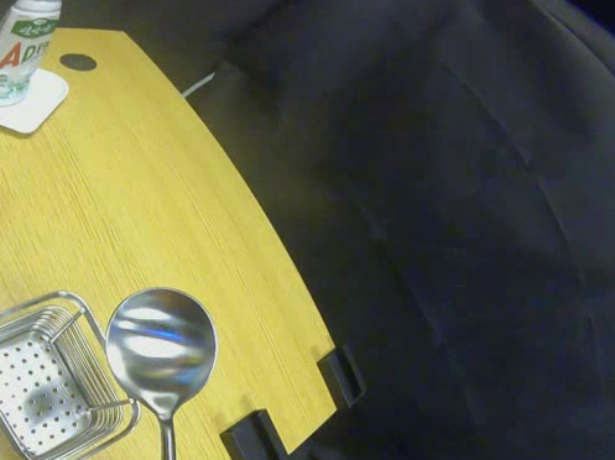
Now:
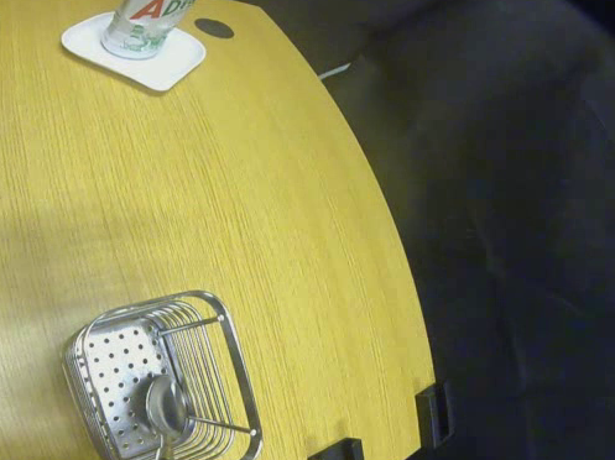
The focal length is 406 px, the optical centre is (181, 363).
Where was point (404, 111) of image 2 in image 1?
[267, 108]
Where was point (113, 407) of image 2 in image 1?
[21, 410]
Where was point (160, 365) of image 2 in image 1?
[56, 368]
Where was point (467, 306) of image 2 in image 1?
[364, 278]
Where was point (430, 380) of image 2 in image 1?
[328, 346]
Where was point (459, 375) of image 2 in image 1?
[366, 338]
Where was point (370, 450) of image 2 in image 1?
[280, 418]
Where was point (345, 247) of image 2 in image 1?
[216, 243]
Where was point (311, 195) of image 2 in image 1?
[175, 202]
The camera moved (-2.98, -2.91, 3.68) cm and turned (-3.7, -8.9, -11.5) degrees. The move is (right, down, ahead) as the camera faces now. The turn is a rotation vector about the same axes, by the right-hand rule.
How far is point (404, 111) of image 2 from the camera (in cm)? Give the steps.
Match in image 1: (267, 108)
Lens distortion: too large to triangulate
Estimated depth ≈ 50.3 cm
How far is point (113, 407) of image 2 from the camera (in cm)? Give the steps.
Match in image 1: (21, 410)
Lens distortion: too large to triangulate
Estimated depth ≈ 26.4 cm
